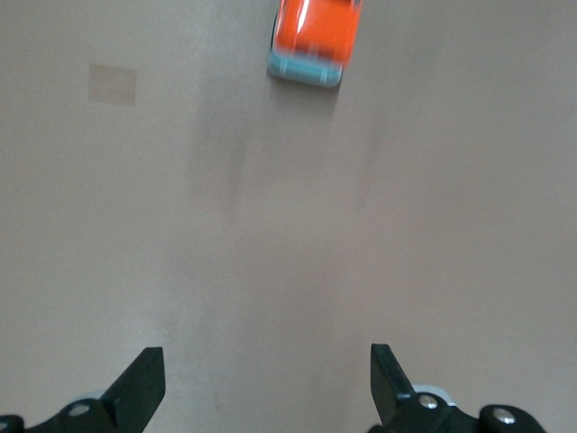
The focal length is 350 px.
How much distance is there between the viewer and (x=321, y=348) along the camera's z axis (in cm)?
28.1

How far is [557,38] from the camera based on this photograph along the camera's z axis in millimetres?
271

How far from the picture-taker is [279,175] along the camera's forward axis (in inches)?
10.03

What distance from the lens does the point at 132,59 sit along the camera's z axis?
228 mm

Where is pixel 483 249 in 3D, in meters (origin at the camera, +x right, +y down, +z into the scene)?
(0.161, 0.024, 0.290)

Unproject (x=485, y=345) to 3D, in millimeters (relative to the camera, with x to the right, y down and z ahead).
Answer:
(171, 110, 305)

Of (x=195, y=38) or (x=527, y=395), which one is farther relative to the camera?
(x=527, y=395)

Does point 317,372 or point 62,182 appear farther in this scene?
point 317,372

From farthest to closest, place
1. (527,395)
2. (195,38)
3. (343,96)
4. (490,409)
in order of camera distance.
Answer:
(527,395) > (343,96) > (195,38) > (490,409)

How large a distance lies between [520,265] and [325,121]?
0.687 feet

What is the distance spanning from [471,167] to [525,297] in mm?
129

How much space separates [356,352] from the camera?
0.287 m

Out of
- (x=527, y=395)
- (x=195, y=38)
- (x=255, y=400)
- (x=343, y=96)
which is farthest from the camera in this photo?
(x=527, y=395)

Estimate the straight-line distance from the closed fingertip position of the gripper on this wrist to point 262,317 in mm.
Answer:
107

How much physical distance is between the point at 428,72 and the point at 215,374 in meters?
0.282

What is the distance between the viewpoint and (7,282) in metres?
0.238

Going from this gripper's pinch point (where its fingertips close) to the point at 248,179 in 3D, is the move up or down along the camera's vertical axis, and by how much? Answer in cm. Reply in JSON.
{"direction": "up", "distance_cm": 9.2}

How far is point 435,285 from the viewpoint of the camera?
28.8cm

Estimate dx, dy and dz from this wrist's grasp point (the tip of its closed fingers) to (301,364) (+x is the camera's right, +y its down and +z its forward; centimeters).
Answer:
(1.9, 5.4, 11.7)

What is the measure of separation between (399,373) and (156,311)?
0.193 m

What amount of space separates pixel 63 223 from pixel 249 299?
0.459 ft

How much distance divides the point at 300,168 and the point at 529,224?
203mm

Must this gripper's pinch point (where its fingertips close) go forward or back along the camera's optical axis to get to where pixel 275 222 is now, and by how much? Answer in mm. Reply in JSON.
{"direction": "forward", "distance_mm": 95}

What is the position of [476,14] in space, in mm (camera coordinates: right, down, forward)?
(138, -154, 259)

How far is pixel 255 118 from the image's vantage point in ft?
0.807

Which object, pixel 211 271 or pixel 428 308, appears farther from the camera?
pixel 428 308

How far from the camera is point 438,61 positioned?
0.260 meters
